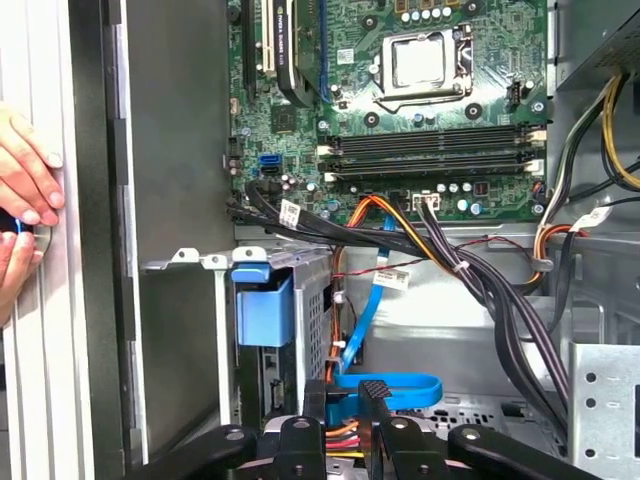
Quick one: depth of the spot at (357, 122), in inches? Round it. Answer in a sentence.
The range from the camera to the spot at (357, 122) is 12 in.
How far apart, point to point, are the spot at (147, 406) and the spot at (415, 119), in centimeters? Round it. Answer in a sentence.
As the crow flies, the spot at (147, 406) to the spot at (415, 119) is 26 cm.
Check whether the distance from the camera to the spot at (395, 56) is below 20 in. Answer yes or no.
yes
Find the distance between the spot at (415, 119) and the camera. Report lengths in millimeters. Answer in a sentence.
Measured from the camera, the spot at (415, 119) is 298 mm away.
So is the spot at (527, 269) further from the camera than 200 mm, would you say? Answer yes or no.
yes
